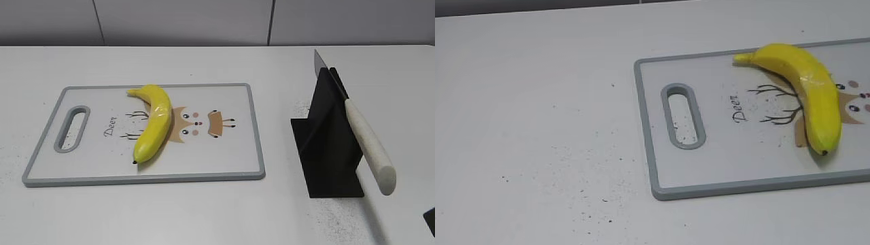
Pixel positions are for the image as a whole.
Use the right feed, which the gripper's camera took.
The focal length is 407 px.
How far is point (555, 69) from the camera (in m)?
0.550
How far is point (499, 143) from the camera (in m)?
0.468
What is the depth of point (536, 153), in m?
0.457
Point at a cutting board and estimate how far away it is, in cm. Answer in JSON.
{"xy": [764, 183], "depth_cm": 40.9}
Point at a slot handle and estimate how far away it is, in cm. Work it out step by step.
Pixel: (683, 117)
Edges: (665, 120), (700, 113)
Size in pixels = √((700 - 665)² + (120 - 113)²) = 36 px
Actual size ≈ 4.1 cm
Distance from the camera = focal length · actual size / size in pixels = 407 · 4.1 / 36 = 46.4 cm
